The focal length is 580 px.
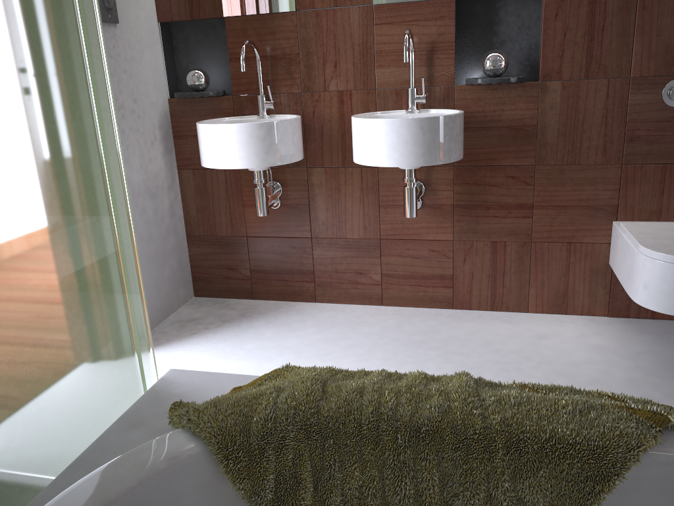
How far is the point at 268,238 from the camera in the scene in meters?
2.70

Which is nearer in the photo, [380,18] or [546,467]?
[546,467]

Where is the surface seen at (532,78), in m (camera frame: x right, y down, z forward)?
(0.78, -0.70, 2.33)

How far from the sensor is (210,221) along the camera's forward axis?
9.01 feet

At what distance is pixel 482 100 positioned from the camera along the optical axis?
229 cm

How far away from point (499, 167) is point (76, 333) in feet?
5.97

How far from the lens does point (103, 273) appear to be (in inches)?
40.6

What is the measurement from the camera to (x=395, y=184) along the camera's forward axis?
2.47 meters

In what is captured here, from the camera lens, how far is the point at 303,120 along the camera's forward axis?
249 cm

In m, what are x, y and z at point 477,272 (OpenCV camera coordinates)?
(0.60, 0.08, 2.50)

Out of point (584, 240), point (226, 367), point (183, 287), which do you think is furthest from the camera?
point (183, 287)

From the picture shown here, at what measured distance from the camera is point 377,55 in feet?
7.66

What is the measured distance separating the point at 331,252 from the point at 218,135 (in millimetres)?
765

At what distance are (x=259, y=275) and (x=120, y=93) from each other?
997mm

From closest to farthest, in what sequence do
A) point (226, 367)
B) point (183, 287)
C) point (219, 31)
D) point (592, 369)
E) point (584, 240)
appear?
1. point (592, 369)
2. point (226, 367)
3. point (584, 240)
4. point (219, 31)
5. point (183, 287)

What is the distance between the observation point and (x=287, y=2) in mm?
2355

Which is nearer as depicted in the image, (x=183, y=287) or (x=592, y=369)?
(x=592, y=369)

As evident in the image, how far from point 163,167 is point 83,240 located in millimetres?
1689

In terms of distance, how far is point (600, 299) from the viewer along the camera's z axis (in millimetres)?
2407

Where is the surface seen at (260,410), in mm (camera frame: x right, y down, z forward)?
(-124, 255, 944)

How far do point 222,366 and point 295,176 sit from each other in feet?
2.92

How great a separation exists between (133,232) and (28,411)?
38cm
